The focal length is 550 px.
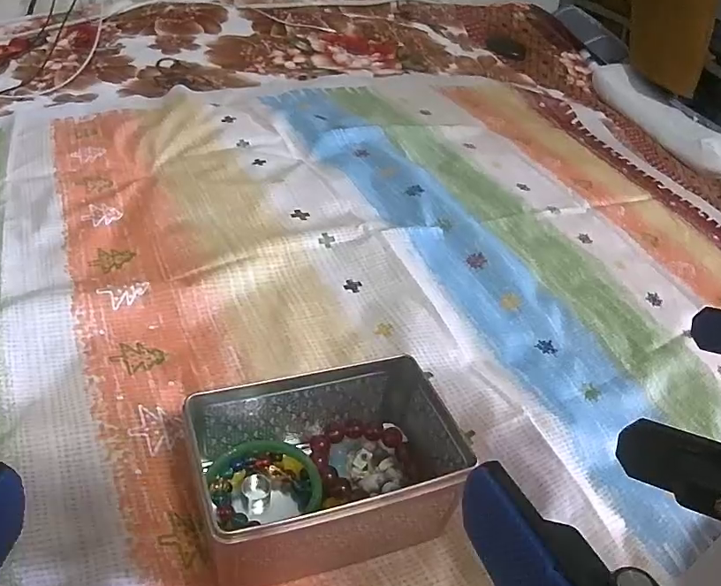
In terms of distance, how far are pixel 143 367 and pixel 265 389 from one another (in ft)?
0.400

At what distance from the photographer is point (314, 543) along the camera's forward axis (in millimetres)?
247

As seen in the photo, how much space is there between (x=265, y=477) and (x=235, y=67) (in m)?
0.756

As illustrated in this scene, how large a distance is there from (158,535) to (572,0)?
162.6 centimetres

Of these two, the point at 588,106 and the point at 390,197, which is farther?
the point at 588,106

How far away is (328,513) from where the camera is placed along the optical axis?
238 mm

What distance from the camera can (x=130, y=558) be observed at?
251mm

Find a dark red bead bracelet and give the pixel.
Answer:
[357,452]

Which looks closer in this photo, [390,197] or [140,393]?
[140,393]

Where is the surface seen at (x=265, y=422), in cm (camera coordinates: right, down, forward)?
(-5.6, 7.8, 31.6)

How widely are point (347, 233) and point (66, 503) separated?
13.72 inches

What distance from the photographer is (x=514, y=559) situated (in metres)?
0.091

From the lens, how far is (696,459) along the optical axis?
0.119m

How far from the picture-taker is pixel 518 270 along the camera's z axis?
540mm

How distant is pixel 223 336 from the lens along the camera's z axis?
1.333 feet

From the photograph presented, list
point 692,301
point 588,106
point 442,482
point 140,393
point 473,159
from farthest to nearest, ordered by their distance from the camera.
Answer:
1. point 588,106
2. point 473,159
3. point 692,301
4. point 140,393
5. point 442,482

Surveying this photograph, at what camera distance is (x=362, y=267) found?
1.617ft

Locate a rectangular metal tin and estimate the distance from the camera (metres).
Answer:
(419, 410), 0.323 metres

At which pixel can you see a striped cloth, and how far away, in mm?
[145, 285], 419 mm

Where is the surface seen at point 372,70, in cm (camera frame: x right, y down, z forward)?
(3.6, -41.3, 95.7)
